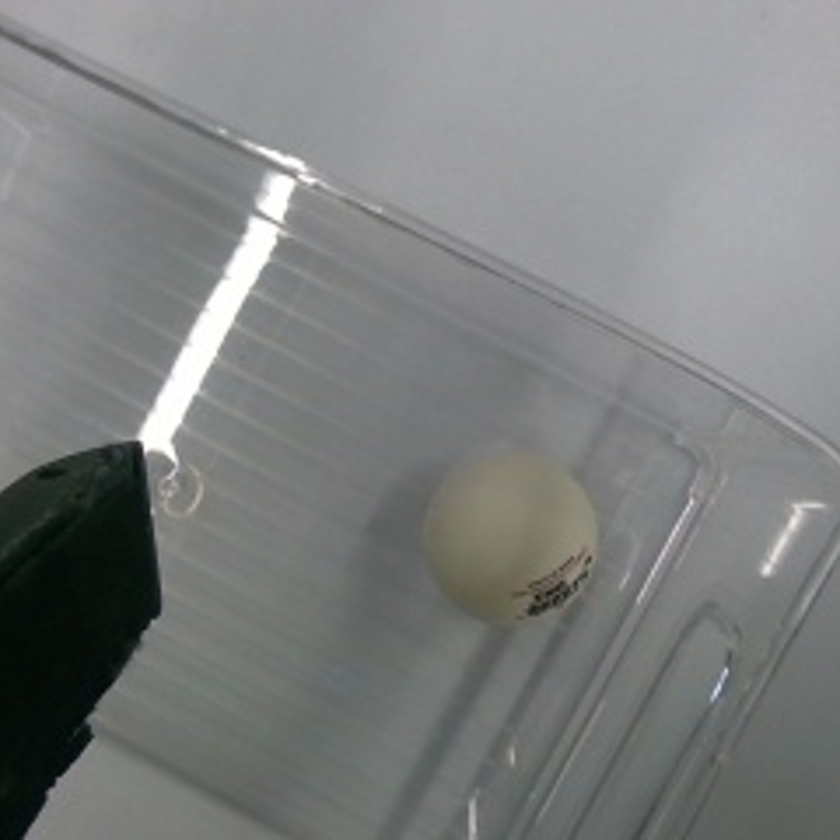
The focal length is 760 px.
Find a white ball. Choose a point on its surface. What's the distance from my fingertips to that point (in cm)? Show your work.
Where the fingertips would meet: at (523, 470), depth ≈ 11.4 cm
White ball: at (509, 533), depth ≈ 19.7 cm
Ahead = object depth - fingertip depth = 19.7 - 11.4 = 8.3 cm
Right of the fingertips ≈ 0.3 cm
Down from the fingertips ≈ 2.2 cm
Total distance = √(ahead² + right² + down²) = √(8.3² + 0.3² + 2.2²) = 8.6 cm
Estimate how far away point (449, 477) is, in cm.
20.7
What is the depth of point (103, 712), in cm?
21.6
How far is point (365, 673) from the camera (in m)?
0.212
